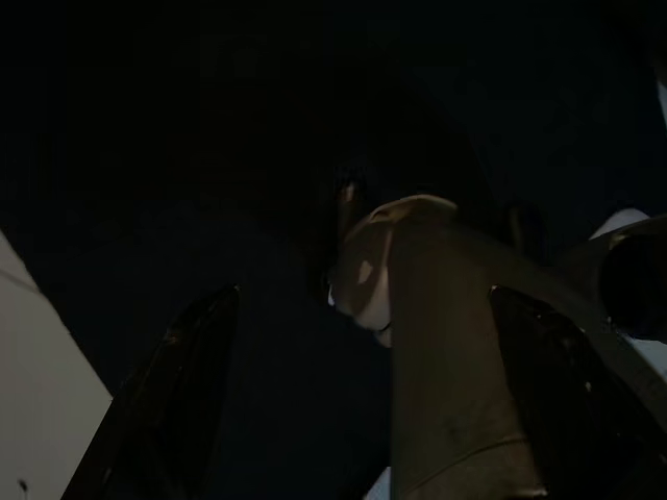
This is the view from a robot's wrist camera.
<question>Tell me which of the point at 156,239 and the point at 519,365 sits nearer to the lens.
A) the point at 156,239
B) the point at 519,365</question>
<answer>B</answer>
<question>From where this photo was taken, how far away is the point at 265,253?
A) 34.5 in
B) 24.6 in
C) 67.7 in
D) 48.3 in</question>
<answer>B</answer>
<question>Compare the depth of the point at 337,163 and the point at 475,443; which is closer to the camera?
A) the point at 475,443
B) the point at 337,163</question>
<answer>A</answer>
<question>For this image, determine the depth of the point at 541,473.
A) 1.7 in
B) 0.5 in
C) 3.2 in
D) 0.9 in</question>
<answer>C</answer>
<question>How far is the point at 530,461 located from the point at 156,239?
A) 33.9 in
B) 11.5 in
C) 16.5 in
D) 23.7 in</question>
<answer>D</answer>
